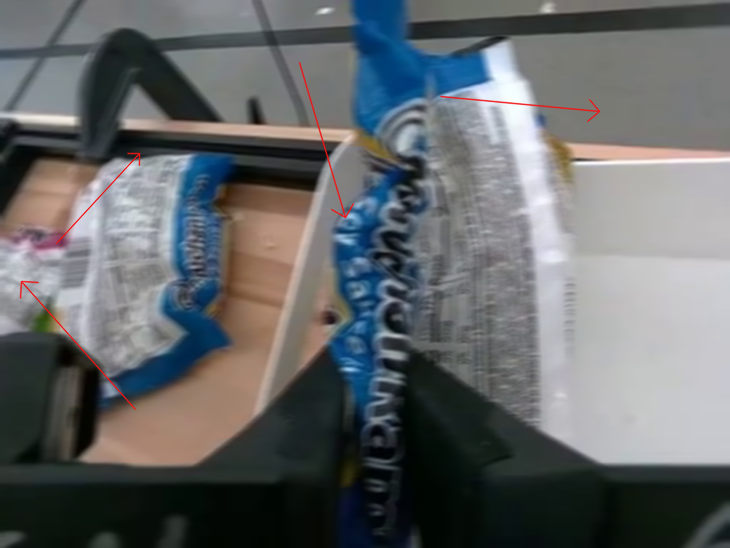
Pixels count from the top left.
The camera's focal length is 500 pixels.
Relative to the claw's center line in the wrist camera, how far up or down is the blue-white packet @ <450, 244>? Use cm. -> 2.5 up
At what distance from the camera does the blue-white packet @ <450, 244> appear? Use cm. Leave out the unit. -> 10.5
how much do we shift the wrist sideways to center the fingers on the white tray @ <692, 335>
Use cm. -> 12.2 to the right
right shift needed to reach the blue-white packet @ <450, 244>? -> yes
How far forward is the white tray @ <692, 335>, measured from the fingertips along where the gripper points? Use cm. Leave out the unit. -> 6.2
